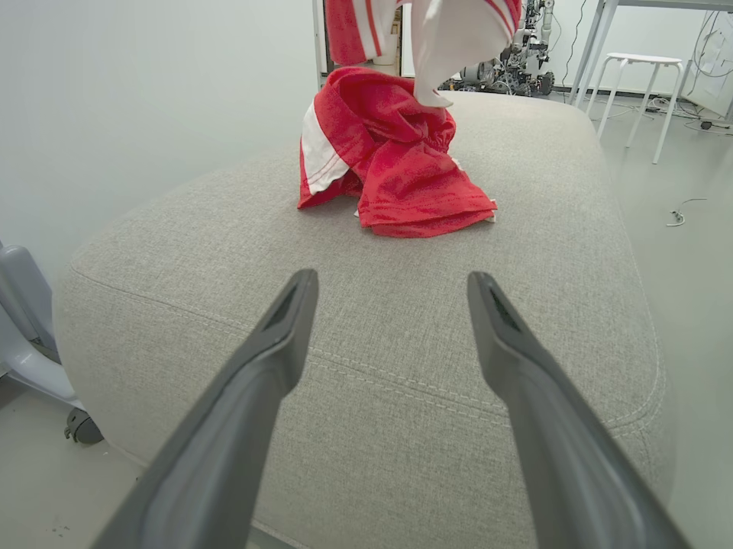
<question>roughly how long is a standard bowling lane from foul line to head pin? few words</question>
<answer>About 18 m (60 ft)</answer>
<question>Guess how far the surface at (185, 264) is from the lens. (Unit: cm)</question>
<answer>30</answer>
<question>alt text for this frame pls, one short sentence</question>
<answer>Open gripper fingers facing a crumpled red and white fabric item on a grey upholstered surface.</answer>
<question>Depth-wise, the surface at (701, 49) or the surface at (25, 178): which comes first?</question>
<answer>surface at (25, 178)</answer>
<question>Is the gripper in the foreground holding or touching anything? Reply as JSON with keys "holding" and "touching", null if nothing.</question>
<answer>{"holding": null, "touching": null}</answer>
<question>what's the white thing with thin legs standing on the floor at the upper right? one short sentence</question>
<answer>It's a white stool.</answer>
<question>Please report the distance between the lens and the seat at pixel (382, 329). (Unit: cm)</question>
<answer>24</answer>
